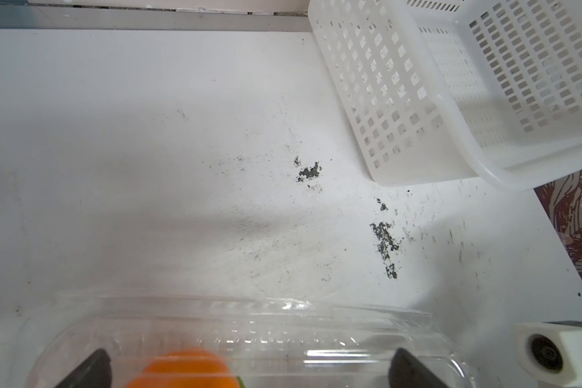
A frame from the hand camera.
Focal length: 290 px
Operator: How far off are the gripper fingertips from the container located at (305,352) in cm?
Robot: 12.3 cm.
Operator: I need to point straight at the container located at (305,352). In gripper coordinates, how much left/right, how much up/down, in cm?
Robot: Right 4.0 cm, then down 9.1 cm.
